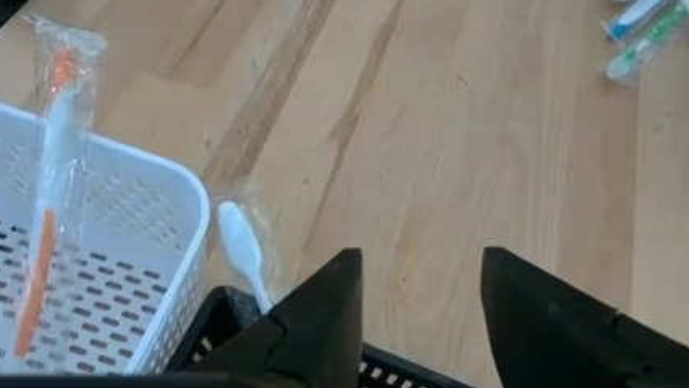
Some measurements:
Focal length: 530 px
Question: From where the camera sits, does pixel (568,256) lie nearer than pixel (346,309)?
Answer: No

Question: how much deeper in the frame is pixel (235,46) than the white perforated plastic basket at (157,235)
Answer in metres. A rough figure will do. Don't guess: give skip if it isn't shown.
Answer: Depth difference is 0.09 m.

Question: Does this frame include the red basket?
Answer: No

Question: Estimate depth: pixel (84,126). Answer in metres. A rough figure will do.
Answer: Around 0.20 m.

